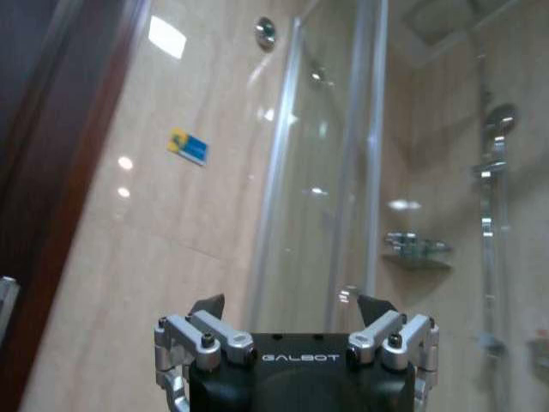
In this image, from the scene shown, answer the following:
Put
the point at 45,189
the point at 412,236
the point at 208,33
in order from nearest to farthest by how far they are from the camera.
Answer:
the point at 45,189 → the point at 208,33 → the point at 412,236

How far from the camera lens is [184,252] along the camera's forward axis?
0.875 m

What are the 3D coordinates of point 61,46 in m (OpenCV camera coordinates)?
(-0.675, -0.378, 0.858)

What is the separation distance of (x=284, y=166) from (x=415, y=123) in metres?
0.923

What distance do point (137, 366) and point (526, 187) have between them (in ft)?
4.686

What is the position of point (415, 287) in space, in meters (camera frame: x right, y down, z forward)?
(0.651, 0.279, 1.318)

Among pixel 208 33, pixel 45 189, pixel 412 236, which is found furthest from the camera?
pixel 412 236

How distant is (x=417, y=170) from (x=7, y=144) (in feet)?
5.431

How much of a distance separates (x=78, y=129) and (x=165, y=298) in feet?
1.572

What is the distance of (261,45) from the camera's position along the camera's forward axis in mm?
1117

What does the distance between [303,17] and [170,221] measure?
82.2cm

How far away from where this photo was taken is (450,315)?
3.805 feet

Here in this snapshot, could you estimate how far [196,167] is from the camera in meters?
0.932

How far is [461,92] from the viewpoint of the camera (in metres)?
1.388

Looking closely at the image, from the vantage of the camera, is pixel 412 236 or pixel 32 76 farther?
pixel 412 236

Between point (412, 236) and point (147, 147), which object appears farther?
point (412, 236)

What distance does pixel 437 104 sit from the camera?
148.4 centimetres

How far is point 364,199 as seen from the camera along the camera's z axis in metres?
0.622

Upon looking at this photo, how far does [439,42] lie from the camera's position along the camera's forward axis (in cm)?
155.1

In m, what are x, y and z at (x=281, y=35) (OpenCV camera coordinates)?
(0.014, -0.549, 1.170)

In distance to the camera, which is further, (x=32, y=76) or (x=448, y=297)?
(x=448, y=297)

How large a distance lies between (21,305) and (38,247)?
0.154 metres

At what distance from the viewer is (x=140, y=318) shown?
0.787 meters
